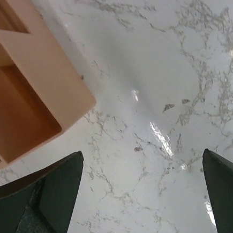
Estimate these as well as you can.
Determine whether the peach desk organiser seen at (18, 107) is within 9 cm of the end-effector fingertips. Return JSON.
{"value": false}
